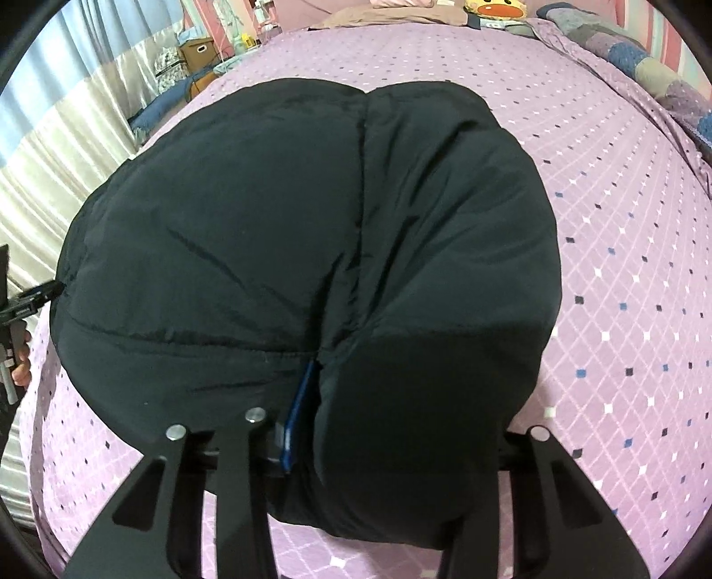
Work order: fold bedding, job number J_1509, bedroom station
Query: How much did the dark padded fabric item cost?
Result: Can't tell from the photo.
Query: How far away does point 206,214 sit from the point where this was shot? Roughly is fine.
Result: The camera is 144 mm from point 206,214.
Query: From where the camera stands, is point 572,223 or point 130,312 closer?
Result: Point 130,312 sits closer.
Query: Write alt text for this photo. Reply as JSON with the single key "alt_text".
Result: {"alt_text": "Wrist-camera view of a gripper at a bundle of dark padded fabric above a bed with a patterned sheet"}
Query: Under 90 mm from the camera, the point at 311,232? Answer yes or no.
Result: No.
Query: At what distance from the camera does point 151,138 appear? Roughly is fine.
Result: I'd estimate 522 mm.
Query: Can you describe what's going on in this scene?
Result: A black gripper is at a large, puffy bundle of dark fabric over a bed with a pinkish-purple sheet covered in small diamonds. Pale shiny curtains hang on the left, and there is bedding and a yellow cartoon-faced item at the far end. Part of another gripper and some fingers show at the left edge.
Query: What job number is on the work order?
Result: J_1509
